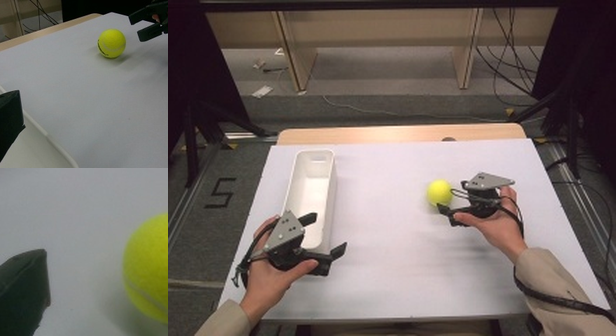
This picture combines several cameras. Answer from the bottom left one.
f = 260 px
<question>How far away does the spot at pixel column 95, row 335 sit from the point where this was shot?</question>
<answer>~16.6 cm</answer>
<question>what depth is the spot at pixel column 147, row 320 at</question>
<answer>~16.6 cm</answer>
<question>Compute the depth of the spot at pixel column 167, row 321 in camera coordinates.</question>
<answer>~13.9 cm</answer>
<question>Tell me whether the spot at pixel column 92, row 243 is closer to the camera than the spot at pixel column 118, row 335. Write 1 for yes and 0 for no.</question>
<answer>0</answer>
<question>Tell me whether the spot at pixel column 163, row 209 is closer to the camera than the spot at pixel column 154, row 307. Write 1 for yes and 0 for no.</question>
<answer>0</answer>
